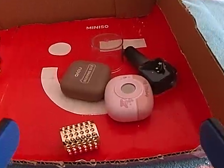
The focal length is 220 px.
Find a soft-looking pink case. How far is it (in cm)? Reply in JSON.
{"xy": [129, 99], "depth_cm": 19.2}
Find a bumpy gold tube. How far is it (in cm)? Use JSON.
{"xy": [80, 137], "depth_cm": 16.6}
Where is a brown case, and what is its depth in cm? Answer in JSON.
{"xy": [84, 80], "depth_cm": 22.5}
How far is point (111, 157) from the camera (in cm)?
17.2
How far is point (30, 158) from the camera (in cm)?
17.2
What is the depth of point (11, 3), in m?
0.34
